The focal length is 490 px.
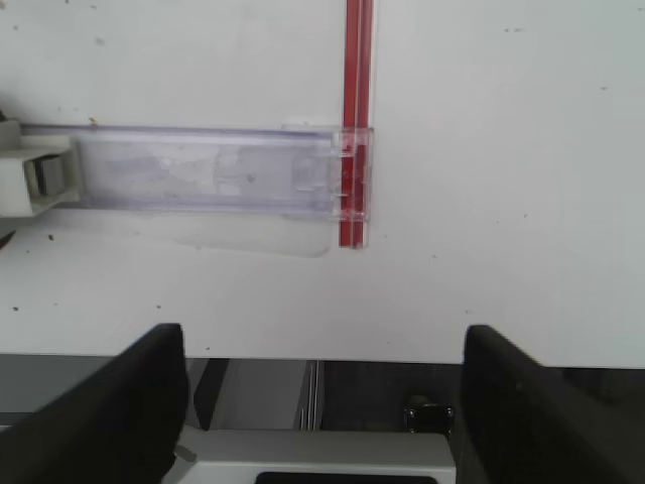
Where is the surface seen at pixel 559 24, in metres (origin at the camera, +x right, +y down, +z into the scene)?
(0.089, -0.076, 0.188)

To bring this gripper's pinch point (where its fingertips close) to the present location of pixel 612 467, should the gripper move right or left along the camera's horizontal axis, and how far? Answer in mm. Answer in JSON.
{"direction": "right", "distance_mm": 38}

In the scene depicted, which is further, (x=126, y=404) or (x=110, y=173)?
(x=110, y=173)

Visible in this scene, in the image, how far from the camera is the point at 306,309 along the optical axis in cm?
22.2

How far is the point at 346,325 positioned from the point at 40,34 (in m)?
0.17

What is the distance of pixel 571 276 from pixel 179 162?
0.17m

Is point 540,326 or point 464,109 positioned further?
point 540,326

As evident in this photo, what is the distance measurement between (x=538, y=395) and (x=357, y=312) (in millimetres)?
139

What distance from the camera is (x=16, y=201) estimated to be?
0.527ft

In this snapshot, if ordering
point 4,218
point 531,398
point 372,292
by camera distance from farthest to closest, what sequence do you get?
point 372,292 > point 4,218 > point 531,398

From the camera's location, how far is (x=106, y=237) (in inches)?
8.32

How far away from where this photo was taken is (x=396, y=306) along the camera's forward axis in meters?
0.22

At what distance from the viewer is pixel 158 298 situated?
220 mm

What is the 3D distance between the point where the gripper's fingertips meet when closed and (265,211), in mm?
100

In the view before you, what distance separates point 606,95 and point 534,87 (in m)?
0.03

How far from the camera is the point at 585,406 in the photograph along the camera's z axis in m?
0.08

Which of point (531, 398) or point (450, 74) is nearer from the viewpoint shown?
point (531, 398)

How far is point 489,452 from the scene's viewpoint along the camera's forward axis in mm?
103

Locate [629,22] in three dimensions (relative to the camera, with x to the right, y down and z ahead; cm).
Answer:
(11.5, -7.7, 18.8)

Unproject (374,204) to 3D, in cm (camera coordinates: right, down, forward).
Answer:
(2.1, -1.0, 20.8)

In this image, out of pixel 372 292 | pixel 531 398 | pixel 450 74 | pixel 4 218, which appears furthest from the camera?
pixel 372 292

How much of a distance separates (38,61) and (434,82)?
15.3 centimetres

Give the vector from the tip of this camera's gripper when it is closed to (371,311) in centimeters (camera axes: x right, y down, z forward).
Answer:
(2.1, 0.5, 10.3)

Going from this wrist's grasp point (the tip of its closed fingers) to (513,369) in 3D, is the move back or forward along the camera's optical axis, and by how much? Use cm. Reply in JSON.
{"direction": "back", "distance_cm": 2.5}

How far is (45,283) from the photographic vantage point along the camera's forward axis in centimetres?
21.7

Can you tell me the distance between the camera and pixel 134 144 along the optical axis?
19.9 centimetres

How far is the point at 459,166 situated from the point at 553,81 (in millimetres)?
48
